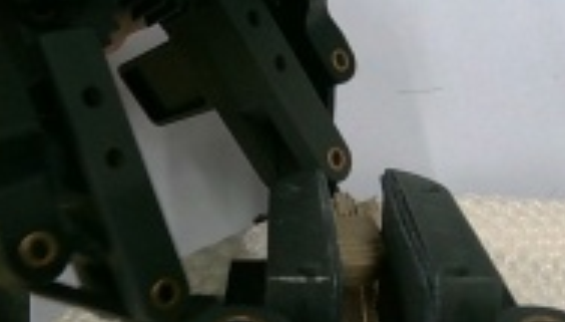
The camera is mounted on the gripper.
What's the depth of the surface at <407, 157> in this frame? 0.186 m
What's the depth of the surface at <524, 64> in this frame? 0.197 m
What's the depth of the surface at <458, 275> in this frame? 0.072 m
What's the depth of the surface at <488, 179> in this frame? 0.183 m
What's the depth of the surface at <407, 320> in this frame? 0.080 m
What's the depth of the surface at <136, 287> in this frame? 0.109 m
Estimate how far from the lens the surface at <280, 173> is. 0.153 m
